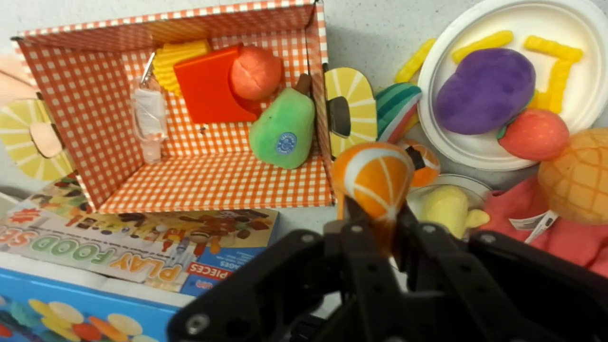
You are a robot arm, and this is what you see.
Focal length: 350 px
Q: How far away does point (571, 86) sit from the point where this was shot?
Options: 19.0 cm | 34.1 cm
A: 34.1 cm
Q: please estimate depth for the green pear plushie @ (285, 131)
Options: 51.4 cm | 22.3 cm | 78.1 cm | 33.8 cm
A: 33.8 cm
Q: Which is more close to camera, the open box @ (213, 183) or the purple plushie @ (487, 90)?
Options: the purple plushie | the open box
A: the purple plushie
Q: What's the length of the vector from the open box @ (213, 183) to the green pear plushie @ (285, 131)?
Options: 3.7 cm | 6.2 cm | 10.2 cm | 2.3 cm
A: 10.2 cm
Q: Estimate, in the real 3D scene, the distance from point (569, 119) to the purple plushie @ (487, 90).
Options: 5.6 cm | 11.5 cm
A: 11.5 cm
Q: What's the camera's distance to point (161, 158)?
Options: 43.1 cm | 129.0 cm | 223.2 cm | 74.6 cm
A: 43.1 cm
Q: what depth is point (308, 97) at
Options: 34.3 cm | 17.1 cm | 8.5 cm
A: 34.3 cm
